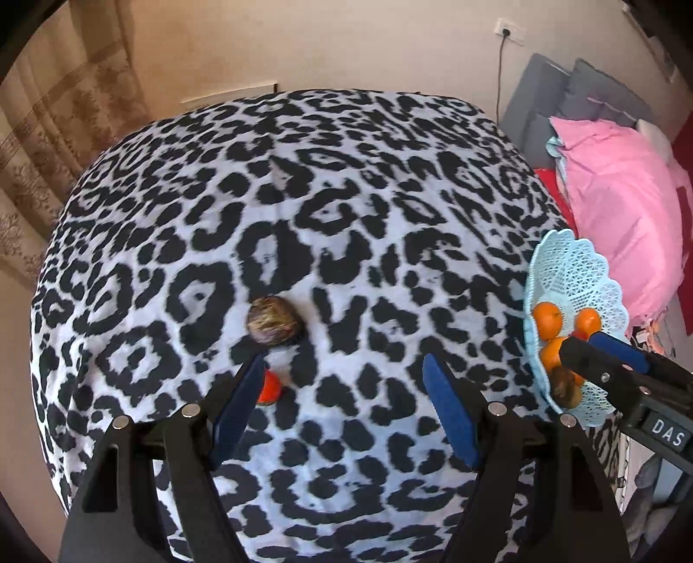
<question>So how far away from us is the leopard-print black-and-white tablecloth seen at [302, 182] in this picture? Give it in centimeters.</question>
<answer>26.0 centimeters.</answer>
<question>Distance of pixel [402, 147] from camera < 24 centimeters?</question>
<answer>No.</answer>
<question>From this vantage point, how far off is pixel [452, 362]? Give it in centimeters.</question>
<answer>21.1 centimeters.</answer>
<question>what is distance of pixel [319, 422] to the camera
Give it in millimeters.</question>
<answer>185 millimeters.</answer>
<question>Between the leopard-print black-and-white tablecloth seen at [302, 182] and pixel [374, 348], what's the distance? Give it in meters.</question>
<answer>0.178 meters.</answer>
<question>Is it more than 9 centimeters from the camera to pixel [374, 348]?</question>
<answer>Yes.</answer>
